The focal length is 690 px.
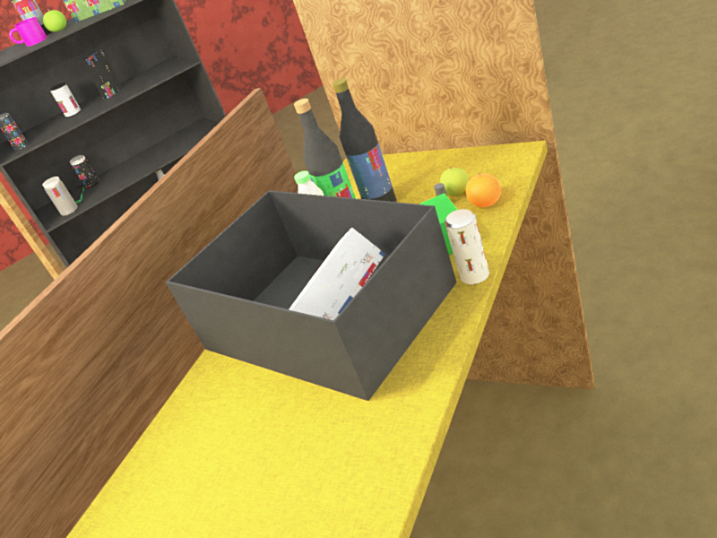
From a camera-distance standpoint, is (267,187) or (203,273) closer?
(203,273)

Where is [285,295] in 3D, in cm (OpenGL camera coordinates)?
(-14.8, -5.3, -139.0)

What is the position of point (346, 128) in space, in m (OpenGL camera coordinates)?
(-0.025, 0.293, -1.437)

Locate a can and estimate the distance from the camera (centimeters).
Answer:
(467,247), 118.6 centimeters

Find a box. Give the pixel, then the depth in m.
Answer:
[339,277], 1.180 m

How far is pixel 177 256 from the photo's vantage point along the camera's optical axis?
152.5 cm

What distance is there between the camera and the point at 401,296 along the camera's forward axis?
1.121 m

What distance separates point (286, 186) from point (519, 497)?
41.57 inches

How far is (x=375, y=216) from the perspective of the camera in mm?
1264

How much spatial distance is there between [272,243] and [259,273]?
0.069 meters

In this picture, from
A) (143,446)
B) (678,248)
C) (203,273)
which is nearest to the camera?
(143,446)

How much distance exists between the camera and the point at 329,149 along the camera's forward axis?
1413 mm

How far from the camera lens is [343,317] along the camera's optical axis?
3.315ft

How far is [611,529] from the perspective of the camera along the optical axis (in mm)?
1714

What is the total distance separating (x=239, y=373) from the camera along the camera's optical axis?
1243 millimetres

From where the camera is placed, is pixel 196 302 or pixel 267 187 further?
pixel 267 187

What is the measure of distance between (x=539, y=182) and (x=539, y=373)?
2.279ft

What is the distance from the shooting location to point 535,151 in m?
1.543

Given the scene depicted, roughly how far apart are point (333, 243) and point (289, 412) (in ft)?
1.302

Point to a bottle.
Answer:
(362, 149)
